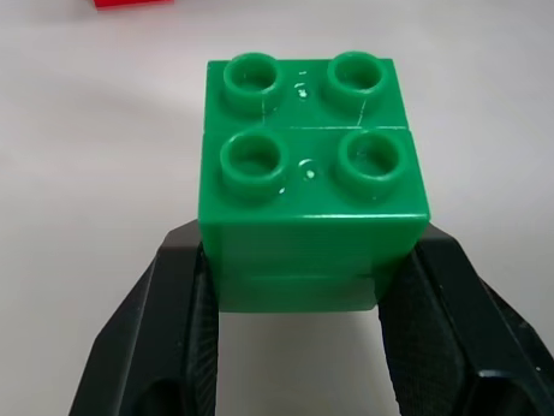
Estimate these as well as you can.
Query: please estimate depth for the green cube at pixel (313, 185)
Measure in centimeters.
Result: It's roughly 7.0 centimeters from the lens.
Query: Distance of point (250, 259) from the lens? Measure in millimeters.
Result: Estimated at 75 millimeters.
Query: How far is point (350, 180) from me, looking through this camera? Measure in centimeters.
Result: 6.8 centimeters, roughly.
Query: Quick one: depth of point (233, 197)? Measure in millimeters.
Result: Approximately 69 millimeters.
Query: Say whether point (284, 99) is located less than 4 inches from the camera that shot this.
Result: yes
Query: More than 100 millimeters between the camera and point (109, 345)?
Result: no
